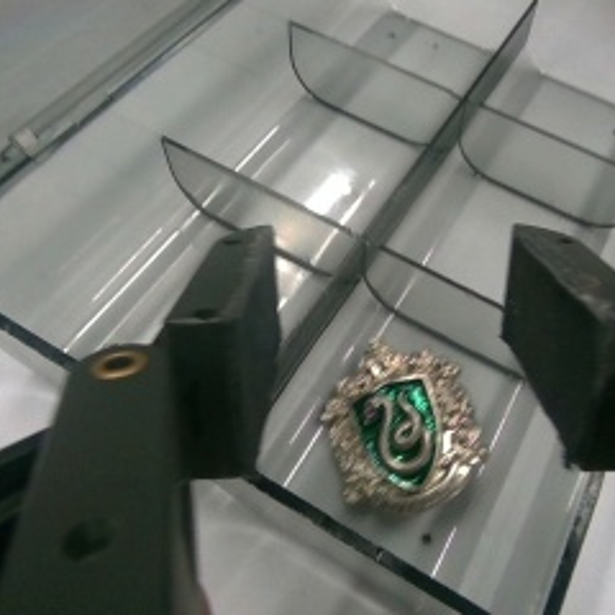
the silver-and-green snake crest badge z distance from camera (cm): 13.0
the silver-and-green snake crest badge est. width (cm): 3.5
